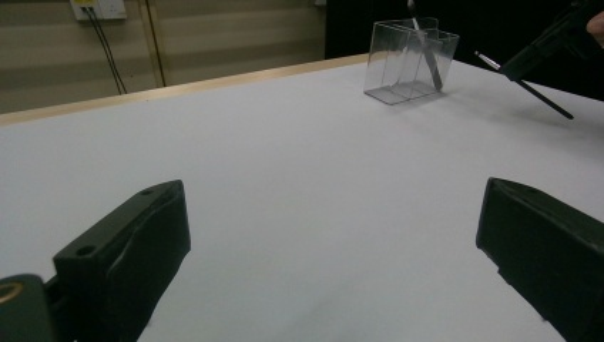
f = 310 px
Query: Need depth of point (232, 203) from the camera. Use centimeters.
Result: 25.7cm.
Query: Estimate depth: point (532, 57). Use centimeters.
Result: 37.8cm.
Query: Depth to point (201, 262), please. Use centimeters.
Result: 20.8cm.
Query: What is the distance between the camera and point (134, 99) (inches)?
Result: 18.3in.
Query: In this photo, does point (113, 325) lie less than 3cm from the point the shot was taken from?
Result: No.
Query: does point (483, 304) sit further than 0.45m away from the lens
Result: No.
